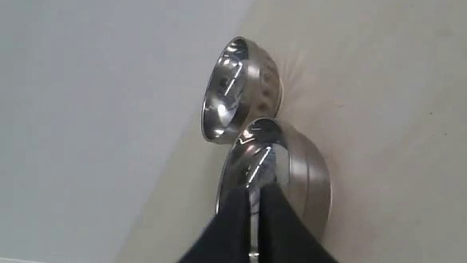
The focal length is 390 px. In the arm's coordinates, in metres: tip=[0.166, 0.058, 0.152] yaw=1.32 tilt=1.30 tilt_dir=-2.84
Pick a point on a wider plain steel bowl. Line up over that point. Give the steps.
Wider plain steel bowl: pixel (270, 152)
Spot straight below the gripper: right of the picture
Gap right in the picture ≈ -0.187 m
Gap up in the picture ≈ 0.140 m
Picture right, in the arm's axes = (cos(yaw), sin(yaw)) = (cos(1.32), sin(1.32)) = (0.248, 0.969)
Picture up, in the arm's axes = (-sin(yaw), cos(yaw)) = (-0.969, 0.248)
Move = gap right × picture right + gap up × picture up = -0.187 × (0.248, 0.969) + 0.140 × (-0.969, 0.248) = (-0.182, -0.146) m
Goal = tip + move = (0.166, 0.058) + (-0.182, -0.146) = (-0.016, -0.088) m
Length of the move = √((-0.182)² + (-0.146)²) = 0.233 m
Lined up to begin with (within 0.02 m)? 0.233 ≥ 0.02, so no
